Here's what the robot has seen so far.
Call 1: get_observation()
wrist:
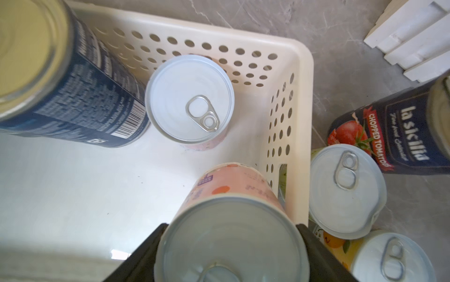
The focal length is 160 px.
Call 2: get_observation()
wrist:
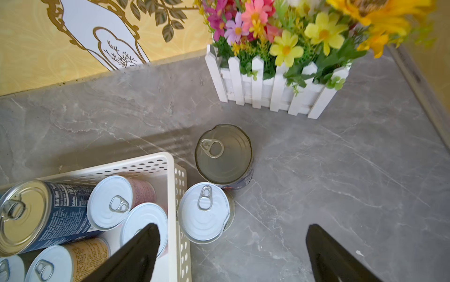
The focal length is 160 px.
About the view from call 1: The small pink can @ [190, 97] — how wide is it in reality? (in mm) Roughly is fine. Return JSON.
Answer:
{"value_mm": 77}
